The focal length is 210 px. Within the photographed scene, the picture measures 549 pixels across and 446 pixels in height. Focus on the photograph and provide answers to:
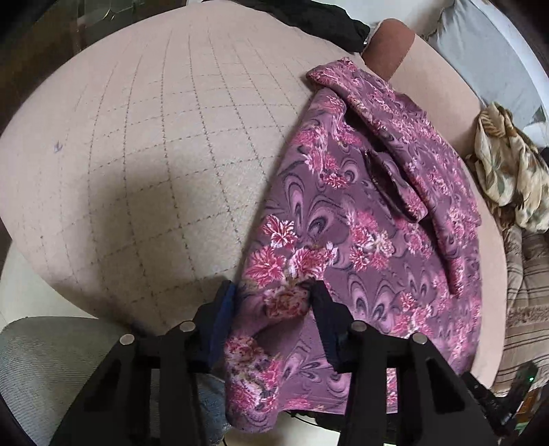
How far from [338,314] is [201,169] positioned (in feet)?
0.437

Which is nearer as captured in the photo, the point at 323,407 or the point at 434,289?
the point at 323,407

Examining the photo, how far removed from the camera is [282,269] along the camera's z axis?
11.9 cm

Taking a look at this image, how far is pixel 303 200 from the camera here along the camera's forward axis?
13.8cm

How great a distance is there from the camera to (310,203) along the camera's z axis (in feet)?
0.468

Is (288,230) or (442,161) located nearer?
(288,230)

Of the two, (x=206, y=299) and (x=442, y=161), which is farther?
(x=442, y=161)

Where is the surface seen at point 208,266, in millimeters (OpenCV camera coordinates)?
(-42, 23, 129)

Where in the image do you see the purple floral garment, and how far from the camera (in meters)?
[360, 213], 0.164 meters

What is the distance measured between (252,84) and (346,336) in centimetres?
25.6

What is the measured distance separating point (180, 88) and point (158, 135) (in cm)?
7.3

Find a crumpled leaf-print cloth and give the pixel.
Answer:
(511, 171)

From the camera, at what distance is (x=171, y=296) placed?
115mm

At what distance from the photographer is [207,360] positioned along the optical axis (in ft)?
0.199

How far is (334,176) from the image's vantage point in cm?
16.7

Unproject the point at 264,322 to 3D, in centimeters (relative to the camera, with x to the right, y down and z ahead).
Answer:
(-0.5, 4.9, 10.4)

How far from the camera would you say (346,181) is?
0.171m

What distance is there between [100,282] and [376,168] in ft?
0.834

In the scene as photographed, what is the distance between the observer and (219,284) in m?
0.128
